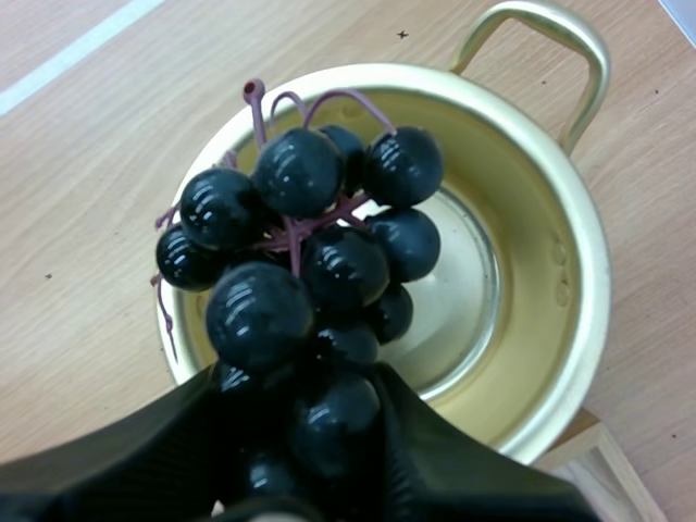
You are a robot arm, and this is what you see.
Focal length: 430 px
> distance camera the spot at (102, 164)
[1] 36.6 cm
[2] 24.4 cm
[2]
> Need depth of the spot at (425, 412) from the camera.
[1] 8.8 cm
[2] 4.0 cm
[1]
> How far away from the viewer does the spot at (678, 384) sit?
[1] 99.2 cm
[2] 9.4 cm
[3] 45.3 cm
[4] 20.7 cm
[4]
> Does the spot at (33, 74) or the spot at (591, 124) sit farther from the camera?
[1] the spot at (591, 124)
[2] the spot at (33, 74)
[2]
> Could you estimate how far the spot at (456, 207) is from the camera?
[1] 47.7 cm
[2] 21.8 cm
[2]
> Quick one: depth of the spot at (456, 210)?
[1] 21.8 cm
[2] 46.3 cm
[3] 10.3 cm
[1]
